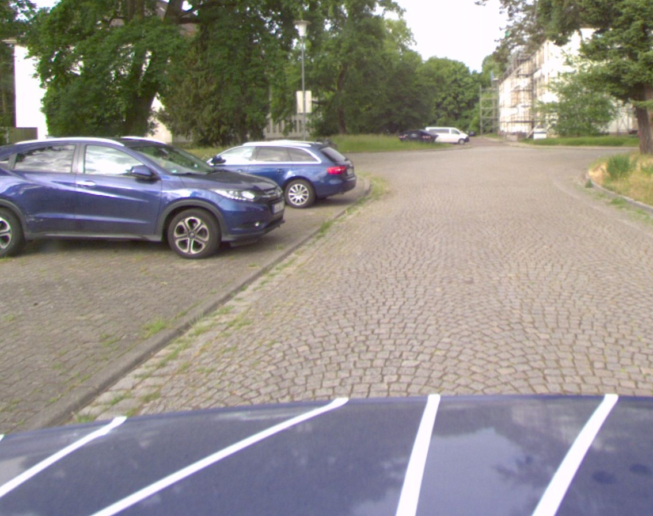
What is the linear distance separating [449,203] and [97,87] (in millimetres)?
18954

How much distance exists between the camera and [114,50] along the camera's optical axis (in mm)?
24626

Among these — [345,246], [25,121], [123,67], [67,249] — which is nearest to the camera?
[67,249]

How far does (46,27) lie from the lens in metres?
29.1

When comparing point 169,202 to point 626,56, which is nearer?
point 169,202

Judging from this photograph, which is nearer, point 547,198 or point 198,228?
point 198,228

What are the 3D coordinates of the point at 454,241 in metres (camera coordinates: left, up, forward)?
(-1.95, 0.22, 7.84)

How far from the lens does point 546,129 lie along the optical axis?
48.3 m

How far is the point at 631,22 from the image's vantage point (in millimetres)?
14430

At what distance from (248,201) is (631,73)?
14.8 meters

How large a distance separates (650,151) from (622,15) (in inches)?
225

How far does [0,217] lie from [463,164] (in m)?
19.6

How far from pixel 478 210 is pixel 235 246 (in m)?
5.69

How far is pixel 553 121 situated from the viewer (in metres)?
44.5

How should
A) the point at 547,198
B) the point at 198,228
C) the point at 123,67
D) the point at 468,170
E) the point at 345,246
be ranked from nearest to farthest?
the point at 198,228 → the point at 345,246 → the point at 547,198 → the point at 468,170 → the point at 123,67

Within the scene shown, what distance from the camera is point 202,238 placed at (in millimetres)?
7221

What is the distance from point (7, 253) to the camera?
7859 millimetres

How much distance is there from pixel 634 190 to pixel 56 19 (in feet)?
97.1

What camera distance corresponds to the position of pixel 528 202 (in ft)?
38.0

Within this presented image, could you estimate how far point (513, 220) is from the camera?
926 cm

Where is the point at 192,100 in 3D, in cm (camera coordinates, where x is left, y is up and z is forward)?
(1095, 1322, 4540)

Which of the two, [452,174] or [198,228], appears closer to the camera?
[198,228]

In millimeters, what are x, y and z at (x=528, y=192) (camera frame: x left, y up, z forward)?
(-5449, 1652, 13396)
